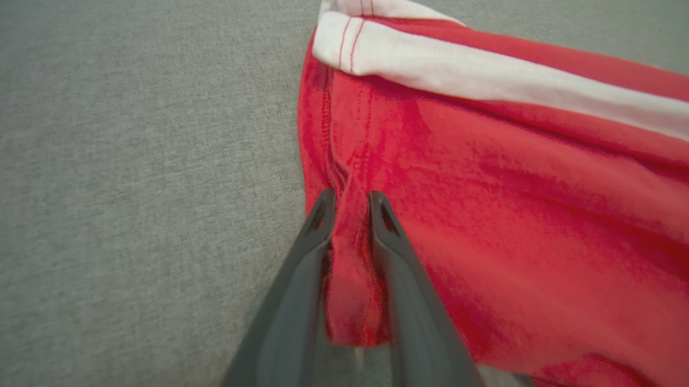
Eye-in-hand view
I'm trying to figure out how much farther back the spot at 289,180 is than the spot at 219,372. Any idea?
Answer: 2.7 cm.
I'm trying to figure out how much farther back the spot at 486,177 is than the spot at 163,298. Any idea?
Answer: 2.2 cm.
I'm trying to figure out how much farther back the spot at 461,110 is than the spot at 239,265. Any idea?
Answer: 2.5 cm.
Find the real distance, not the image one, between the spot at 486,177 and the spot at 239,265.
(1) 9.4 cm (2) 19.1 cm (3) 13.4 cm (4) 6.6 cm
Answer: 1
Estimate how far from the lens the spot at 256,220 is.
(1) 4.3 cm (2) 6.3 cm (3) 9.1 cm
Answer: 3
what's the real distance the spot at 461,110 to the spot at 289,180
(1) 18.6 cm (2) 4.9 cm (3) 7.6 cm (4) 11.9 cm
Answer: 3
